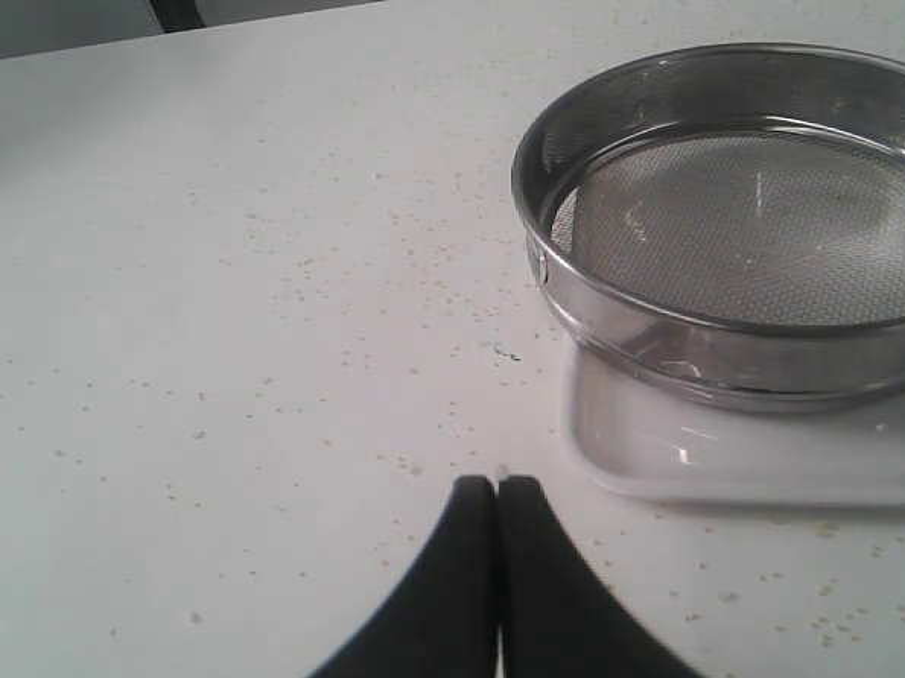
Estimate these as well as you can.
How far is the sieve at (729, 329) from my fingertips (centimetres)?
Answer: 15.2 centimetres
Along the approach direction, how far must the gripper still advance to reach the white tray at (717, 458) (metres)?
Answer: 0.138 metres
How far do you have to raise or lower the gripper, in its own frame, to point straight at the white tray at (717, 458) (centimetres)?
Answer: 6.7 centimetres down
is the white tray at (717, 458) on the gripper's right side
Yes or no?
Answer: yes
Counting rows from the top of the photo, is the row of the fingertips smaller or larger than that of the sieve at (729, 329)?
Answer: larger
